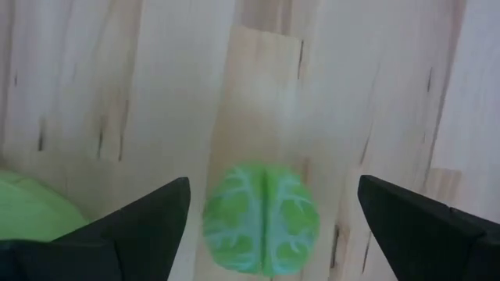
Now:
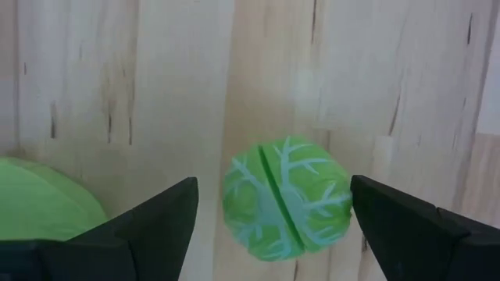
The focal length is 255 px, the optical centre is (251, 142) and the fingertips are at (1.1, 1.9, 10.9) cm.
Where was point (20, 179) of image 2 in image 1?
[8, 194]
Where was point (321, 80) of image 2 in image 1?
[304, 111]
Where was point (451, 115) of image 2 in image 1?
[411, 150]
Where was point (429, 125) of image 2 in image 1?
[393, 158]
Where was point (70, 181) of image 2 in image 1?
[54, 194]
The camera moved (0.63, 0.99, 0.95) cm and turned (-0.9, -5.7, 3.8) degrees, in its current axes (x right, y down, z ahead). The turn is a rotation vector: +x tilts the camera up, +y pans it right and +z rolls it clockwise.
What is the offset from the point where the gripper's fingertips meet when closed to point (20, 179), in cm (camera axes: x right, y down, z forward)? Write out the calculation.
Match in image 1: (8, 194)
Lens distortion: small
Corrected for the turn = (8, 194) rotated by (0.9, 5.7, -3.8) degrees = (56, 200)
Parallax in x = 56 - 20 = 36 px
Pixels from centre = 56 - 251 = -195 px
Depth = (focal length * move right - pixels from centre * move ahead) / parallax = (255 * 0.63 - (-195) * 0.95) / 36 = (160.65 - (-185.25)) / 36 = 345.9 / 36 = 9.6 cm
Right of the camera = (x - centre x) * depth / focal length = (20 - 251) * 9.6 / 255 = -8.7 cm
Down from the camera = (y - centre y) * depth / focal length = (179 - 142) * 9.6 / 255 = 1.4 cm
Offset = (right, down, depth) - fingertips = (-8.7, 1.4, 9.6) - (1.1, 1.9, 10.9) = (-9.8, -0.5, -1.3) cm
Between the fingers? no
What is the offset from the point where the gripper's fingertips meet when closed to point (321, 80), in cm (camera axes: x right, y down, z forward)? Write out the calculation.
Match in image 1: (304, 111)
Lens distortion: small
Corrected for the turn = (304, 111) rotated by (0.9, 5.7, -3.8) degrees = (329, 102)
Parallax in y = 102 - 80 = 22 px
Pixels from centre = 102 - 142 = -40 px
Depth = (focal length * move down - pixels from centre * move ahead) / parallax = (255 * 0.99 - (-40) * 0.95) / 22 = (252.45 - (-38)) / 22 = 290.45 / 22 = 13.2 cm
Right of the camera = (x - centre x) * depth / focal length = (321 - 251) * 13.2 / 255 = 3.6 cm
Down from the camera = (y - centre y) * depth / focal length = (80 - 142) * 13.2 / 255 = -3.2 cm
Offset = (right, down, depth) - fingertips = (3.6, -3.2, 13.2) - (1.1, 1.9, 10.9) = (2.5, -5.1, 2.3) cm
Between the fingers? no
